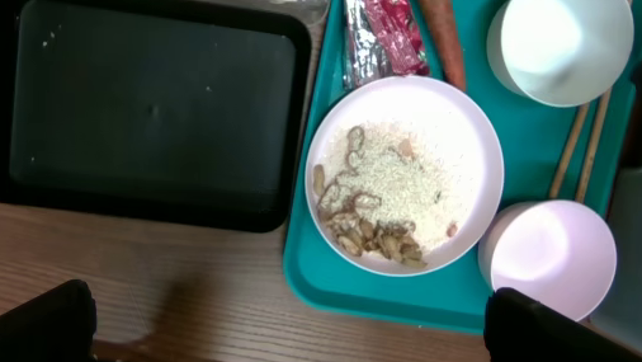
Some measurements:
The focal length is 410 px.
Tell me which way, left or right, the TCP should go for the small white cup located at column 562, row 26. right
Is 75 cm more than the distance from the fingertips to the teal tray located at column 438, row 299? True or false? true
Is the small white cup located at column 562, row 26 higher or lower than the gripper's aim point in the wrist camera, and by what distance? up by 1.6 cm
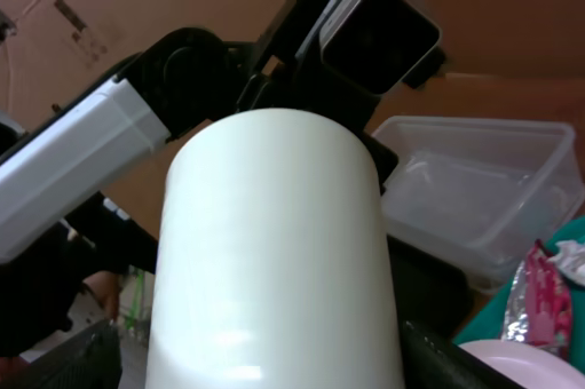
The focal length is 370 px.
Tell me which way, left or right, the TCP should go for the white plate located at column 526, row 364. right
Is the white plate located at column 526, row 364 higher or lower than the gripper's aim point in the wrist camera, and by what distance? down by 22.8 cm
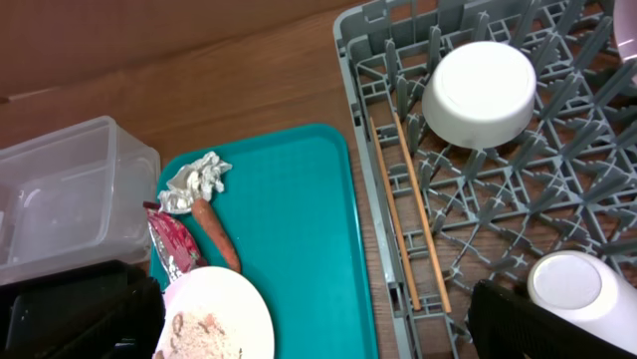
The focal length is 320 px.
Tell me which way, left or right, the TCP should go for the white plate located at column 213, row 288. left
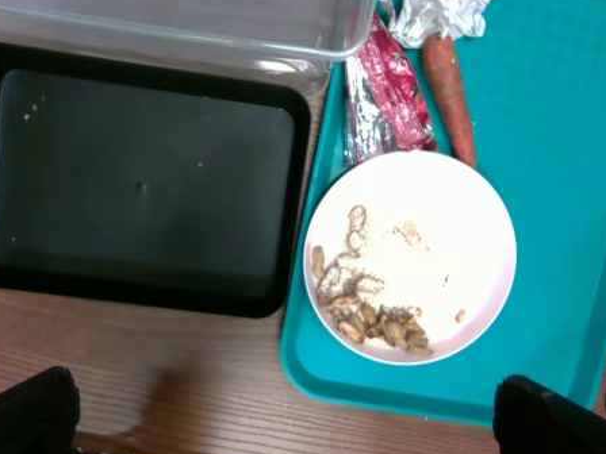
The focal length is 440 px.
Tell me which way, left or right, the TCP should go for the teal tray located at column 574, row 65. right
